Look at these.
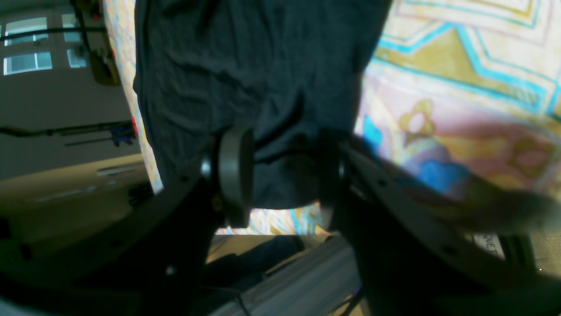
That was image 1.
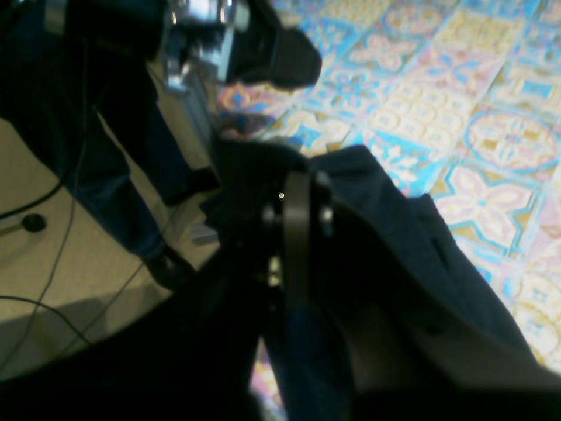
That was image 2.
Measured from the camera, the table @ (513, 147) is 0.297 meters away.
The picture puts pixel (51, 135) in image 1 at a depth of 2.060 meters.
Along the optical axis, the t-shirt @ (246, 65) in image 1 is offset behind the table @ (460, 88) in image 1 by 0.097 meters.
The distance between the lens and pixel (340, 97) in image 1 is 0.116 meters.
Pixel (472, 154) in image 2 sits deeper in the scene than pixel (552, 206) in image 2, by 0.041 meters.
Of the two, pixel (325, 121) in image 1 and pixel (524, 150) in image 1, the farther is pixel (325, 121) in image 1.
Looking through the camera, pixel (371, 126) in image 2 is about 0.336 meters away.
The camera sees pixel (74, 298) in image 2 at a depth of 1.223 meters.
